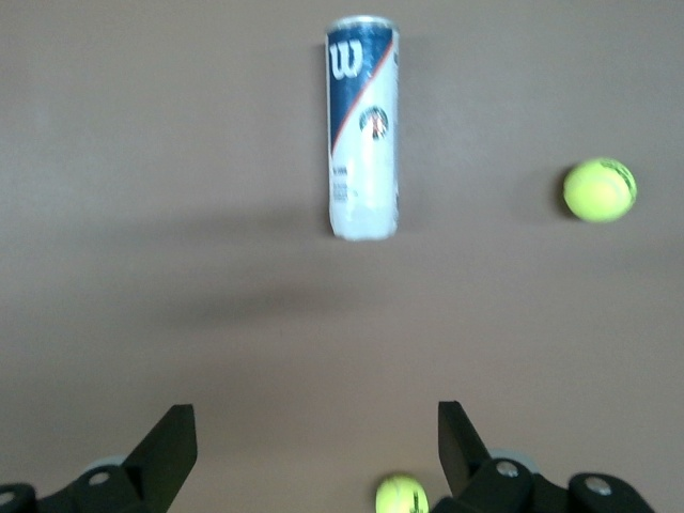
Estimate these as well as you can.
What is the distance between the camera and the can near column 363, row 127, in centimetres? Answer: Maybe 39.4 centimetres.
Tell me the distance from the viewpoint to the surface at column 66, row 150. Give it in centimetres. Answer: Maybe 47.4 centimetres.
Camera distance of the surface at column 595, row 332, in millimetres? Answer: Its depth is about 510 millimetres.
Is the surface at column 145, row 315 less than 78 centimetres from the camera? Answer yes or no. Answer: Yes
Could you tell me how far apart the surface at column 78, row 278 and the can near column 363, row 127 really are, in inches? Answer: Best guess: 15.5 inches.
